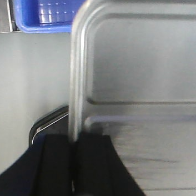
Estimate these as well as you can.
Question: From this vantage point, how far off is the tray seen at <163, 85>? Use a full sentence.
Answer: The camera sees the tray seen at <163, 85> at a depth of 12.5 cm.

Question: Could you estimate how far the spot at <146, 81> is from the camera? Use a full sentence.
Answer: The distance from the camera to the spot at <146, 81> comes out to 12.3 cm.

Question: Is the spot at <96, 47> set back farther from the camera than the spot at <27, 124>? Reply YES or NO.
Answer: NO

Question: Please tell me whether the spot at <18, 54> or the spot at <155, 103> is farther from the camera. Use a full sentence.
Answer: Comparing the spot at <155, 103> and the spot at <18, 54>, the more distant object is the spot at <18, 54>.

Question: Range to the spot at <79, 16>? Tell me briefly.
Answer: The spot at <79, 16> sits 11.5 cm from the camera.

